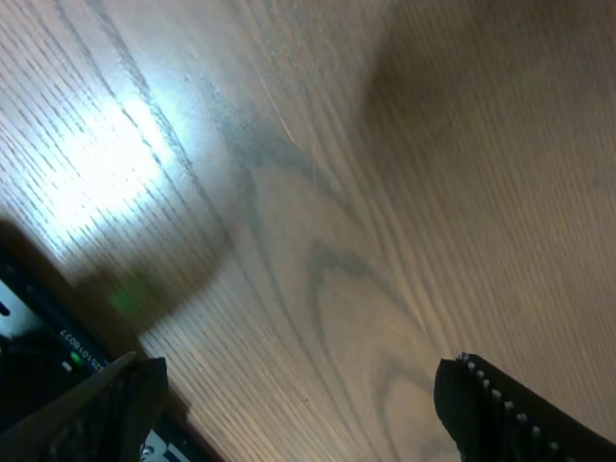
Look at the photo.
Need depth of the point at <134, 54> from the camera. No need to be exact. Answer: 9 inches
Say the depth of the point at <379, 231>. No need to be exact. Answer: 11 inches
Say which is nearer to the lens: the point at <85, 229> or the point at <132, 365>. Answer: the point at <132, 365>
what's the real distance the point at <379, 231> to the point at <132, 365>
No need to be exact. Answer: 8 inches
